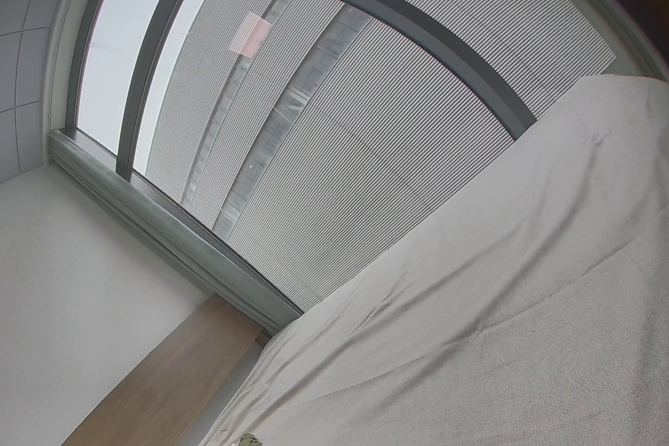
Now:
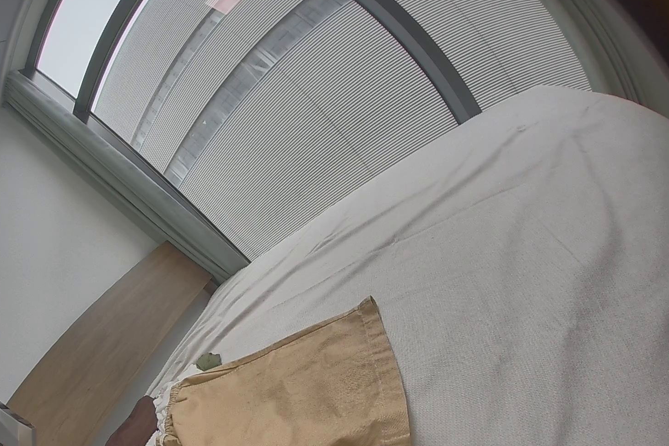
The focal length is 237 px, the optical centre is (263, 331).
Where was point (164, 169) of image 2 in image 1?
[209, 222]
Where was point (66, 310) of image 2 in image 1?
[115, 366]
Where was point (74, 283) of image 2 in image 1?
[124, 339]
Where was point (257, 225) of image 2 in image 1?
[308, 274]
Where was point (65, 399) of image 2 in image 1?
out of view
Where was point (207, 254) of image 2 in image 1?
[257, 307]
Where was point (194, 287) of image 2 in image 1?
[244, 341]
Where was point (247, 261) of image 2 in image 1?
[299, 312]
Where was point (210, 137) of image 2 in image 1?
[250, 187]
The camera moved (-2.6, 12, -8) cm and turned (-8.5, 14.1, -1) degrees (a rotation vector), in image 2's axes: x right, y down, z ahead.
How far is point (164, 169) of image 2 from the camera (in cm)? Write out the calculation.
Match in image 1: (209, 222)
Lens distortion: too large to triangulate
Estimated depth ~ 120.4 cm
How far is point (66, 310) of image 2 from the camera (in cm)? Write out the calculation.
Match in image 1: (115, 366)
Lens distortion: too large to triangulate
Estimated depth ~ 97.0 cm
